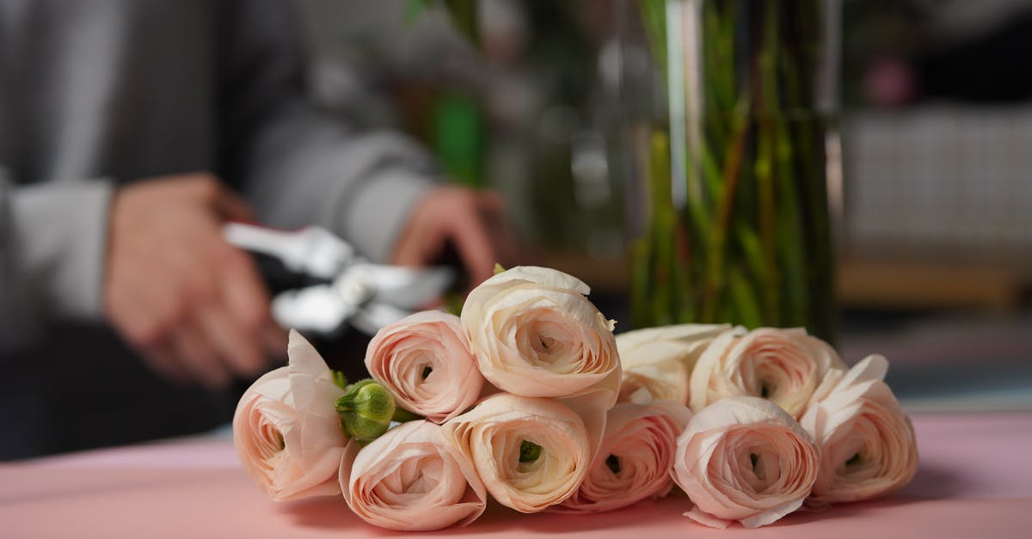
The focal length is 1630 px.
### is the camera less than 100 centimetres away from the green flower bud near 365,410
Yes

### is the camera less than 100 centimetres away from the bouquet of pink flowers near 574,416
Yes

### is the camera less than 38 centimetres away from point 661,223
No

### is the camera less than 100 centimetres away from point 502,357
Yes

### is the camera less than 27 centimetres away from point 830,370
No

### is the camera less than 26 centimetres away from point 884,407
No

